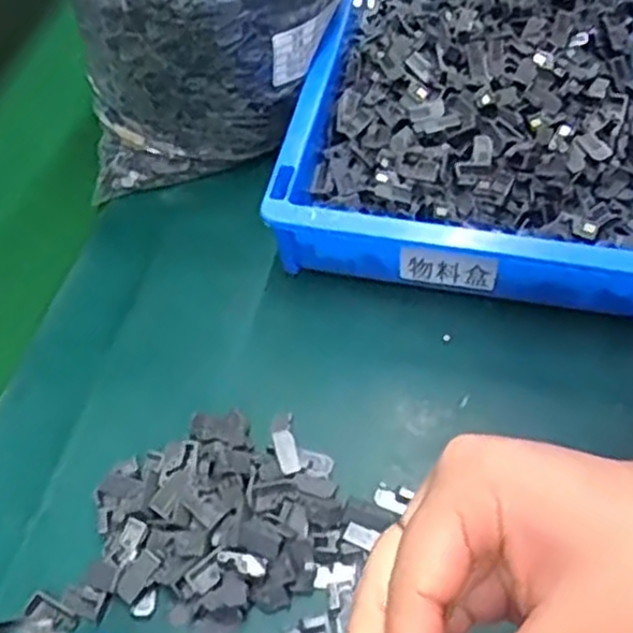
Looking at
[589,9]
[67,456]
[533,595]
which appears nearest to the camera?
[533,595]

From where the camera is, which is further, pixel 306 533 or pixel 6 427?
pixel 6 427

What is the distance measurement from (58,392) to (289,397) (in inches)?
4.74

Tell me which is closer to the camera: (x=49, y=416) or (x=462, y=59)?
(x=49, y=416)

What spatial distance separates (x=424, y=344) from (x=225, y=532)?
14.5 centimetres

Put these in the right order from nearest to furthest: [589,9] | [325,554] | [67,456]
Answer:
[325,554] < [67,456] < [589,9]

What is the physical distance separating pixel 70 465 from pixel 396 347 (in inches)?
7.03

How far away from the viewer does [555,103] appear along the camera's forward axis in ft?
1.451

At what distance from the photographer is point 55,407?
40.8cm

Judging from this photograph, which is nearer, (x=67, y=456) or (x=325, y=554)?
(x=325, y=554)

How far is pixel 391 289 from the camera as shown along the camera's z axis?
0.429 meters

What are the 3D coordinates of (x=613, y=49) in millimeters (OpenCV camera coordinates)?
(186, -167, 468)

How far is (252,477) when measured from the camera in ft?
1.206

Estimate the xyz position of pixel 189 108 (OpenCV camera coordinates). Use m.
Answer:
(-0.071, -0.116, 0.429)

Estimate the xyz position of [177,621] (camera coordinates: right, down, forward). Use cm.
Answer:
(-6.0, 13.2, 34.6)

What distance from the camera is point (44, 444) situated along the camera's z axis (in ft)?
1.318

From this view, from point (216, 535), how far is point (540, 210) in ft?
0.769

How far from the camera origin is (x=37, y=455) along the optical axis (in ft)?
1.311

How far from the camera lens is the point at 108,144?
479 mm

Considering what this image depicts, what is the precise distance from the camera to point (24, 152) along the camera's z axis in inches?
19.68

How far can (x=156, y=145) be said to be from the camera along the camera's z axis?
0.467 metres

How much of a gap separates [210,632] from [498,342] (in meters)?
0.201

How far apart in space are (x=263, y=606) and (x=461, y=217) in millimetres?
217
